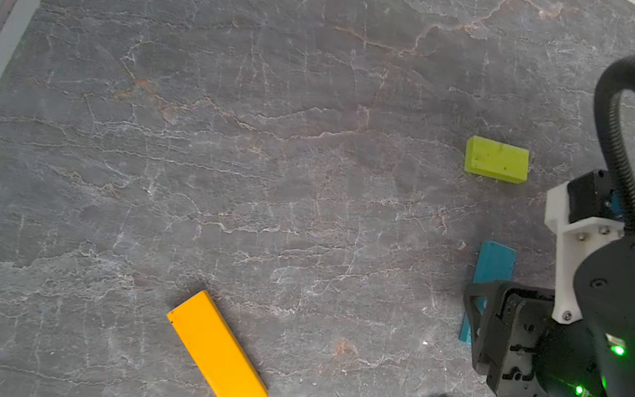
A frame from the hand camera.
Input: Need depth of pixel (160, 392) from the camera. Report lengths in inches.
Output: 11.3 in
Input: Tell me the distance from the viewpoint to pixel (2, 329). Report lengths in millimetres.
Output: 287 mm
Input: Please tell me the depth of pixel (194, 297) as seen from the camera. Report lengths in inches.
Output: 11.3 in
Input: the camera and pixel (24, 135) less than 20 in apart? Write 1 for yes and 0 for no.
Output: 1
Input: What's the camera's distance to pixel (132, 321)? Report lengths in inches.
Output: 11.6 in
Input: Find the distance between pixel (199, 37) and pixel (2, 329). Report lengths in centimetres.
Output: 24.9 cm
